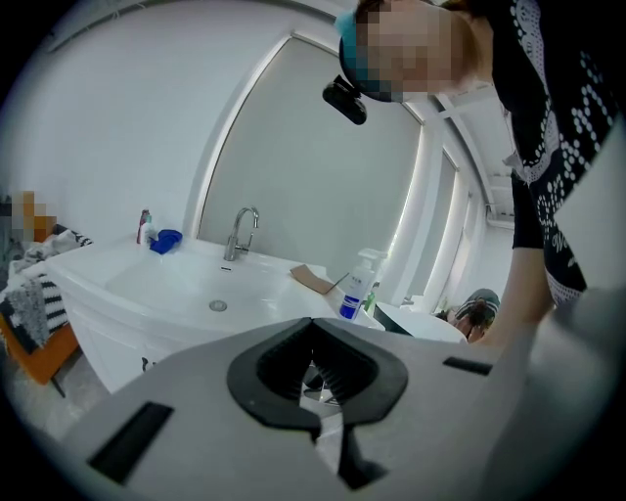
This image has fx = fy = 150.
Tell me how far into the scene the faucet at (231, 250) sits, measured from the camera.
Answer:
592 mm.
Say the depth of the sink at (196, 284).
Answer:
406 mm.
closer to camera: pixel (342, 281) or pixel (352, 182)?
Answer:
Pixel (352, 182).
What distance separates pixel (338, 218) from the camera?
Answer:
1047 mm.
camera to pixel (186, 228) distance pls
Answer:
582 mm.
